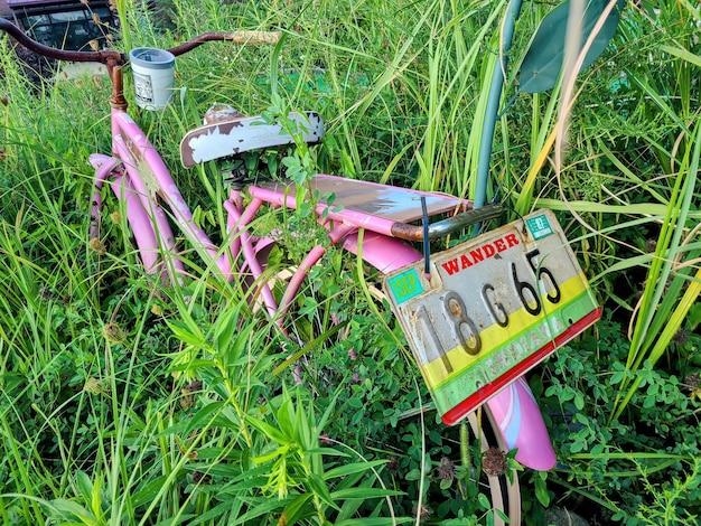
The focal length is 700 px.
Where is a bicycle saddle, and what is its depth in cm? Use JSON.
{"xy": [243, 135], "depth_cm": 124.6}
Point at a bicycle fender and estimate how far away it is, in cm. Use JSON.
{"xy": [523, 425], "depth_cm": 101.9}
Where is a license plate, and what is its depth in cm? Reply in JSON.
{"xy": [492, 309], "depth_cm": 96.4}
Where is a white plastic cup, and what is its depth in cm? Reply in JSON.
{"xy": [152, 76], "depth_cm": 155.5}
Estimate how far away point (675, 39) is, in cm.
110.7
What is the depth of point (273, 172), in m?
1.342
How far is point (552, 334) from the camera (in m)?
1.003
